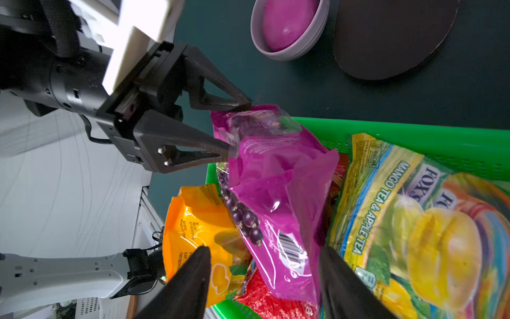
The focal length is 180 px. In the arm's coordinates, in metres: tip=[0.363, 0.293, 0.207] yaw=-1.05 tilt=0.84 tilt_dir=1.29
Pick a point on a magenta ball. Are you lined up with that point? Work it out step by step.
Magenta ball: at (287, 24)
Spot straight below the gripper: (292, 239)
Error right in the picture: about -0.051 m
Error up in the picture: about 0.233 m
Picture right, in the arm's axes = (cos(yaw), sin(yaw)) = (cos(-1.05), sin(-1.05)) = (0.498, -0.867)
Picture up, in the arm's axes = (-sin(yaw), cos(yaw)) = (0.867, 0.498)
Move = error right * picture right + error up * picture up = -0.051 * (0.498, -0.867) + 0.233 * (0.867, 0.498) = (0.177, 0.160) m
Goal = tip + move = (0.363, 0.293) + (0.177, 0.160) = (0.540, 0.453) m
Length of the move = sqrt(0.177^2 + 0.160^2) = 0.239 m
Lined up (within 0.02 m)? 0.239 >= 0.02, so no
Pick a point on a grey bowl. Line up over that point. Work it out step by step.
Grey bowl: at (314, 36)
Spot straight below the gripper: (292, 239)
Error right in the picture: about -0.021 m, ignoring height (the point only appears right of the landing spot because of the viewpoint)
Error up in the picture: about 0.219 m
Picture right, in the arm's axes = (cos(yaw), sin(yaw)) = (cos(-1.05), sin(-1.05)) = (0.498, -0.867)
Picture up, in the arm's axes = (-sin(yaw), cos(yaw)) = (0.867, 0.498)
Move = error right * picture right + error up * picture up = -0.021 * (0.498, -0.867) + 0.219 * (0.867, 0.498) = (0.179, 0.127) m
Goal = tip + move = (0.363, 0.293) + (0.179, 0.127) = (0.542, 0.420) m
Length of the move = sqrt(0.179^2 + 0.127^2) = 0.219 m
Lined up to begin with (within 0.02 m)? 0.219 >= 0.02, so no
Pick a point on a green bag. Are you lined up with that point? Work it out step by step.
Green bag: at (400, 221)
Spot straight below the gripper: (292, 239)
Error right in the picture: about 0.059 m
Error up in the picture: about 0.011 m
Picture right, in the arm's axes = (cos(yaw), sin(yaw)) = (cos(-1.05), sin(-1.05)) = (0.498, -0.867)
Picture up, in the arm's axes = (-sin(yaw), cos(yaw)) = (0.867, 0.498)
Move = error right * picture right + error up * picture up = 0.059 * (0.498, -0.867) + 0.011 * (0.867, 0.498) = (0.039, -0.046) m
Goal = tip + move = (0.363, 0.293) + (0.039, -0.046) = (0.402, 0.247) m
Length of the move = sqrt(0.039^2 + (-0.046)^2) = 0.060 m
Lined up (within 0.02 m)? 0.060 >= 0.02, so no
